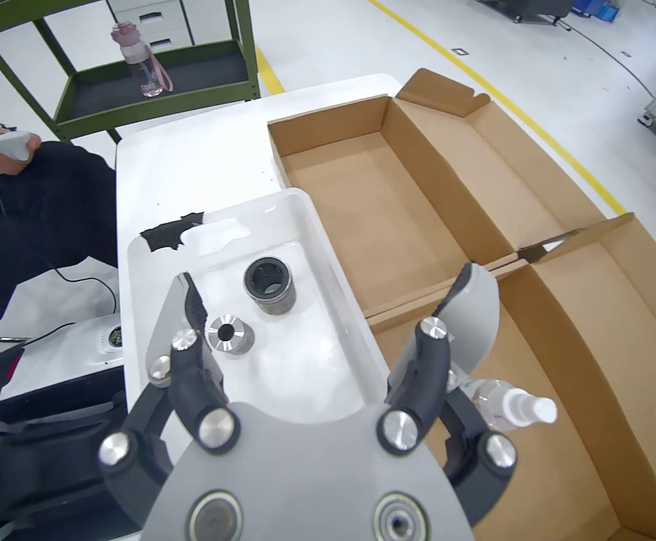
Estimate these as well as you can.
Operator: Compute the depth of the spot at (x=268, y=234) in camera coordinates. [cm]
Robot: The spot at (x=268, y=234) sits about 31.8 cm away.
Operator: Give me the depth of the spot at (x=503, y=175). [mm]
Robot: Around 402 mm.
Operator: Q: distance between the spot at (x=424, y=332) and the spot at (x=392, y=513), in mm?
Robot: I get 53 mm.
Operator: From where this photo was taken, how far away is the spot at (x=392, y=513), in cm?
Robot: Around 4.4 cm.
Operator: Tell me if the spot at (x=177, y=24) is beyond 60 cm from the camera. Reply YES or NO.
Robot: YES
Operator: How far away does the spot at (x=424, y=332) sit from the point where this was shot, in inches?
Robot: About 3.4 in from the camera.
